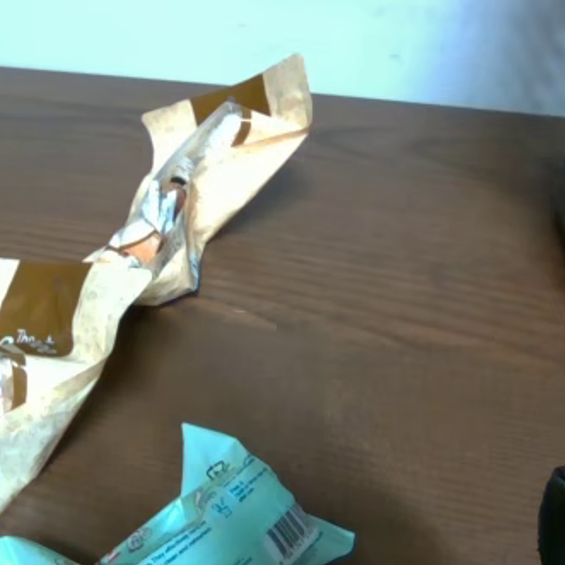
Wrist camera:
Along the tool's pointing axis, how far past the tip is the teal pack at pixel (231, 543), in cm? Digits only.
6.4
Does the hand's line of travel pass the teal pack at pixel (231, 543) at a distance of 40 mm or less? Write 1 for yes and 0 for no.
0
